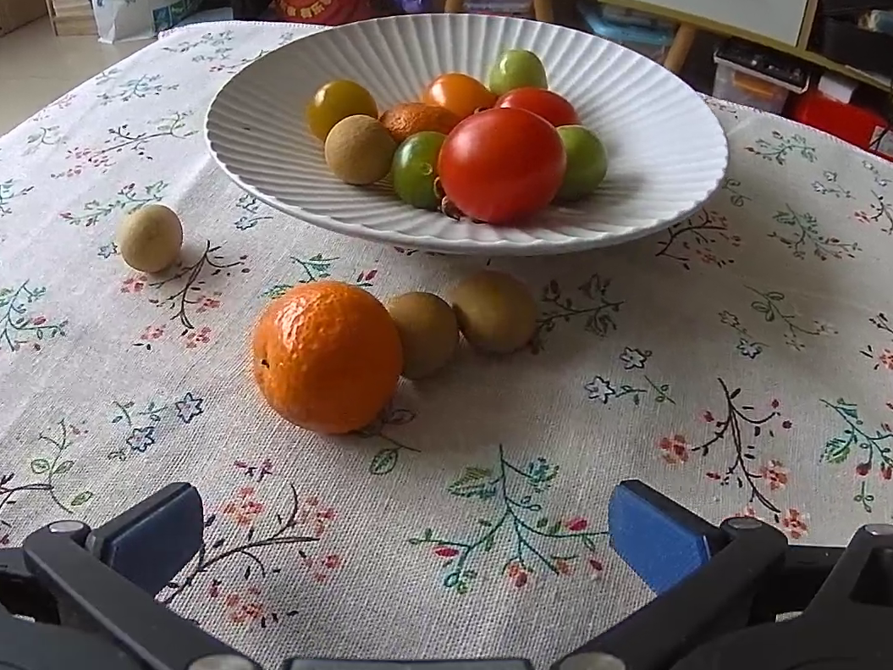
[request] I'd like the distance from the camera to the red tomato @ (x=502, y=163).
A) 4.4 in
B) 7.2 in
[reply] B
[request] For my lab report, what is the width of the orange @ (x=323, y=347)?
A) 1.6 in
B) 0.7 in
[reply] A
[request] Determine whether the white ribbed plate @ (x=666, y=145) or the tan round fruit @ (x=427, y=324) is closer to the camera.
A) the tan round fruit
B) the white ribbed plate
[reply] A
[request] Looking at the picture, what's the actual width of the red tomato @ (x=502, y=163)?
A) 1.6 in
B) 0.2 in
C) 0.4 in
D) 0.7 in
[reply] A
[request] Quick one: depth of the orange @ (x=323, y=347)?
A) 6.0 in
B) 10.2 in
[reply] A
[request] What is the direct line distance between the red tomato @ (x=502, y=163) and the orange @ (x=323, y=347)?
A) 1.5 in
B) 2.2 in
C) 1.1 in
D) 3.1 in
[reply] D
